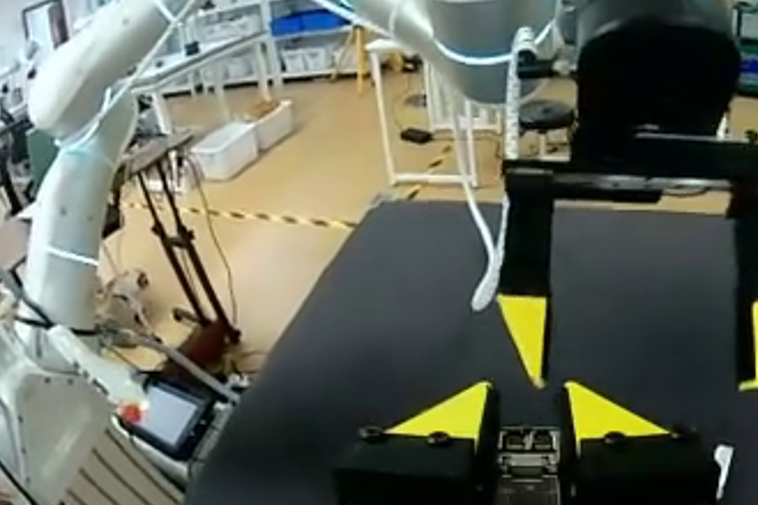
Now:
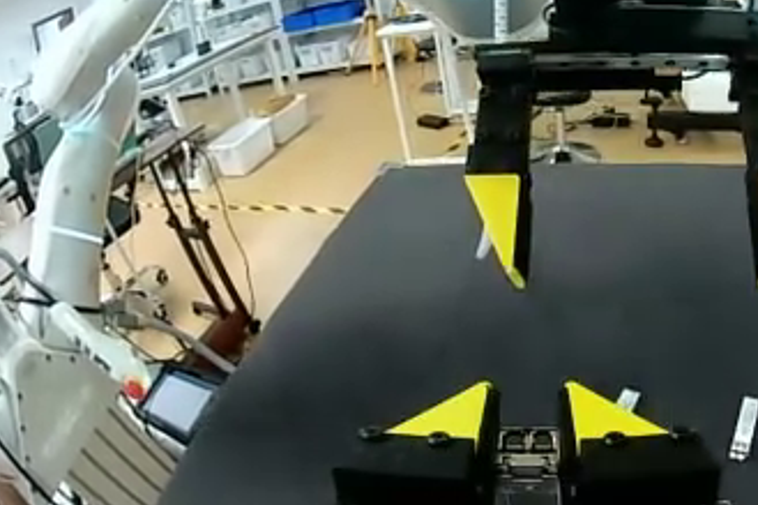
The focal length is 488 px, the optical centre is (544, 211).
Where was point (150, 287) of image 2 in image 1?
[131, 290]
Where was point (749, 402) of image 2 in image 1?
[723, 449]
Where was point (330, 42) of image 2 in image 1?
[317, 48]
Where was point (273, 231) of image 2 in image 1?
[255, 241]
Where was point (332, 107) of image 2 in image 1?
[317, 114]
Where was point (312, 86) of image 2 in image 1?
[297, 92]
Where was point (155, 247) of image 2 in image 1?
[138, 251]
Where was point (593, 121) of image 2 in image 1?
hidden
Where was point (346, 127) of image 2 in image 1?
[330, 137]
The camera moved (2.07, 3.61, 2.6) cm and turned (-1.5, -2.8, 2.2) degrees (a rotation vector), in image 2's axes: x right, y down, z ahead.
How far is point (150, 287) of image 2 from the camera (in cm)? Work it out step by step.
In image 1: (131, 290)
Lens distortion: too large to triangulate
Estimated depth ≈ 167.9 cm
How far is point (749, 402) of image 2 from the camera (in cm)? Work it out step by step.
In image 1: (723, 449)
Lens distortion: too large to triangulate
Estimated depth ≈ 34.0 cm
